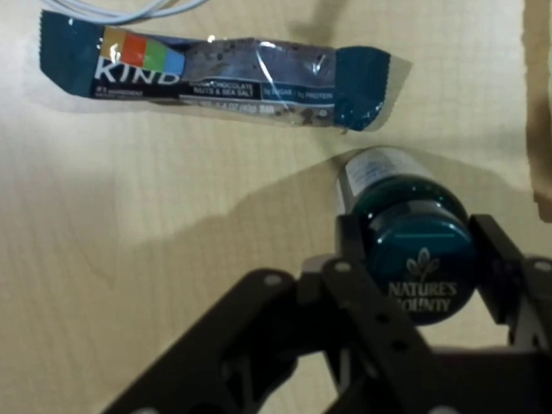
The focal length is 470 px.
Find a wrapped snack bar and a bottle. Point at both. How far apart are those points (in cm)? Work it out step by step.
Wrapped snack bar: pixel (215, 77), depth: about 22.2 cm
Bottle: pixel (410, 192), depth: about 17.3 cm
Offset across the image: about 10.1 cm
Depth offset = 22.2 - 17.3 = 4.9 cm
Distance = sqrt(offset across the image^2 + depth offset^2) = sqrt(10.1^2 + 4.9^2) = 11.2 cm
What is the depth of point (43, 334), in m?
0.269
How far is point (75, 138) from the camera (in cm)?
24.8
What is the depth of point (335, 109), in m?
0.241
